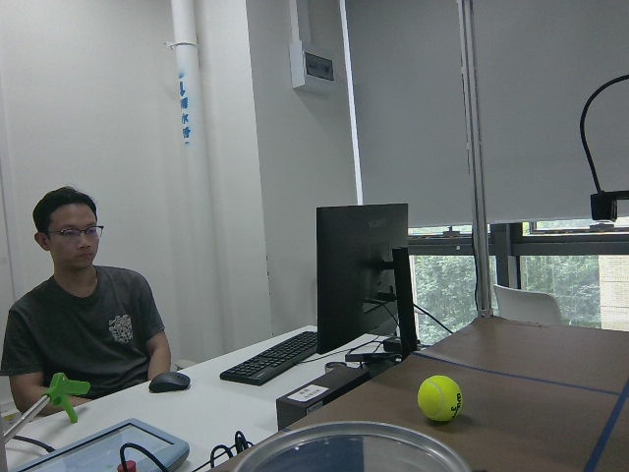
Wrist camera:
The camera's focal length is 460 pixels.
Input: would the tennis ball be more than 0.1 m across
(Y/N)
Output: N
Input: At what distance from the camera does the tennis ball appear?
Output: 0.690 m
